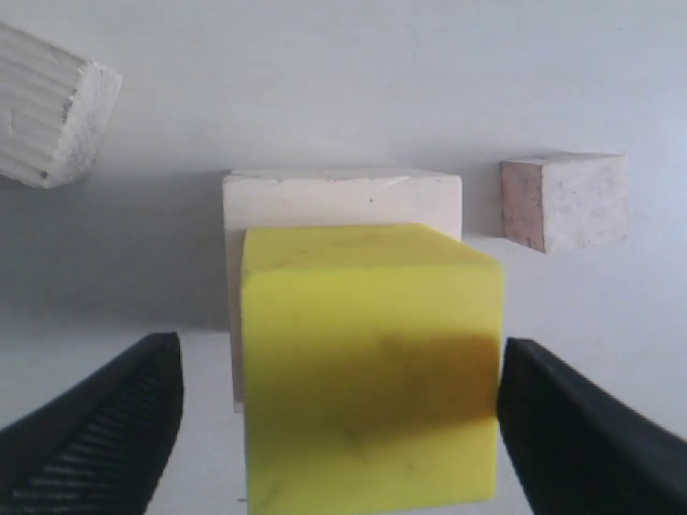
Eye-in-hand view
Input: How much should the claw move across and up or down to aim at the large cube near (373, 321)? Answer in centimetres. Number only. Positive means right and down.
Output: [0.5, -1.3]
